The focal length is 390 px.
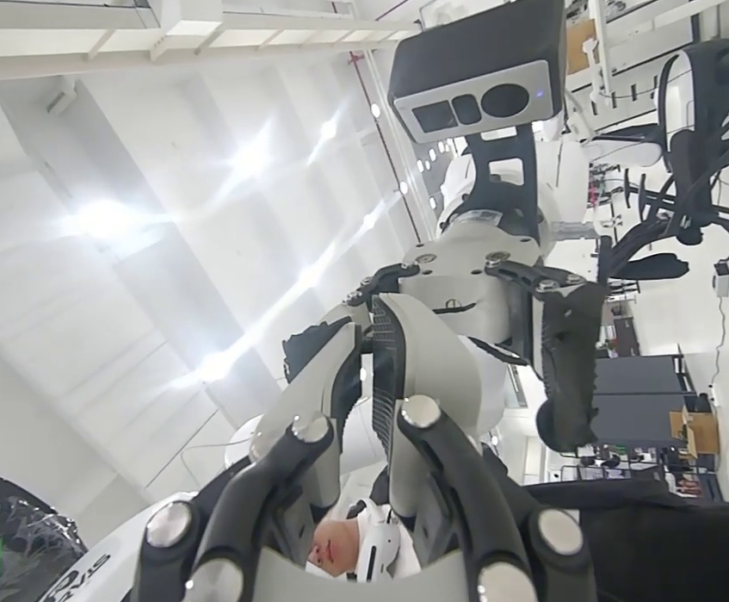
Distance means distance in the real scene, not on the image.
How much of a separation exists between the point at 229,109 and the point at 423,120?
561.7cm

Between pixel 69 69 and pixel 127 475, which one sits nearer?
pixel 69 69

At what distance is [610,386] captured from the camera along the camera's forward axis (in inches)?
153.41

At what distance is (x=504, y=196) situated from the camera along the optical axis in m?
0.226

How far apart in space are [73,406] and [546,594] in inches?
195.61

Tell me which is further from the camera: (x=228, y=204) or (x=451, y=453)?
(x=228, y=204)

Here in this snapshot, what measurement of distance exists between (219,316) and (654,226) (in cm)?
444.1

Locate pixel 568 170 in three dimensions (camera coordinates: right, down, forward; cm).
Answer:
(13.8, -8.8, 26.3)

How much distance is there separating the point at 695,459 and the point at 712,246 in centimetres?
231.0

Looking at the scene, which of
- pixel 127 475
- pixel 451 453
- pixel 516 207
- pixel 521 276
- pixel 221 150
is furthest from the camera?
pixel 221 150

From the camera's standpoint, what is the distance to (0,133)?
11.627 feet

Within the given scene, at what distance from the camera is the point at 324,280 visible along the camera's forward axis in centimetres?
592.4

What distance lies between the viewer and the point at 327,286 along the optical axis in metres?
5.968

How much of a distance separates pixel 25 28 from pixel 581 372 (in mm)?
4644

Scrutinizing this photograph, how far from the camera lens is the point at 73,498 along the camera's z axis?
395.8 cm

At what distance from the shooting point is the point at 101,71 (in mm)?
3906

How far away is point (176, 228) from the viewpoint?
4458 millimetres

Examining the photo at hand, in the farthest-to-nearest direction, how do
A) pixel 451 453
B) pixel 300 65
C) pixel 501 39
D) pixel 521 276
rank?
pixel 300 65 → pixel 521 276 → pixel 501 39 → pixel 451 453

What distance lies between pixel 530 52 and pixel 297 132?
6.118 metres

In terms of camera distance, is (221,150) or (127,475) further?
(221,150)

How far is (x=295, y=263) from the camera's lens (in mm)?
5549

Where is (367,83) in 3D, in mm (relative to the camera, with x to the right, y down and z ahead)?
(62, -3756, 6856)

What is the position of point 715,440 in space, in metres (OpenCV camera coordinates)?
(3.314, 1.324, 3.550)
